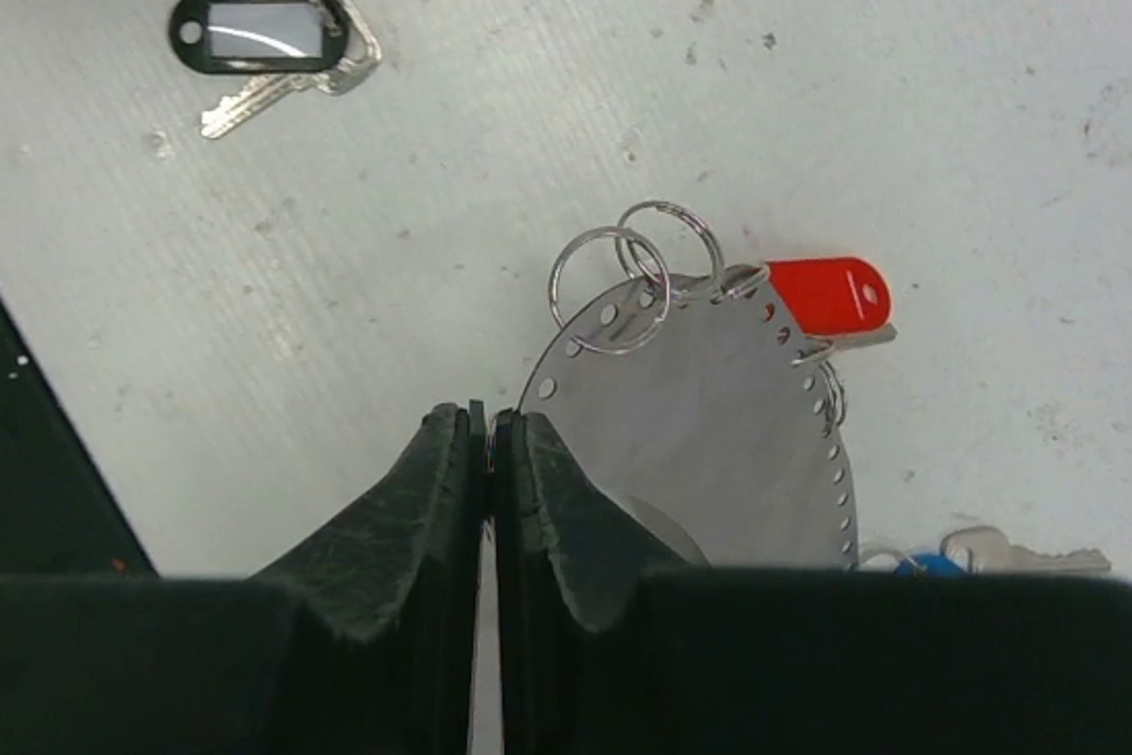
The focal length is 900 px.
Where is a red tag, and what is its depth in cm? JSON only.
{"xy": [830, 291], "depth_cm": 24.8}
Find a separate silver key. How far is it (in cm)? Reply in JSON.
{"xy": [976, 544], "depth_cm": 26.5}
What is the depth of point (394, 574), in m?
0.079
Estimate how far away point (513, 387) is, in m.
0.253
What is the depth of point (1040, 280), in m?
0.258
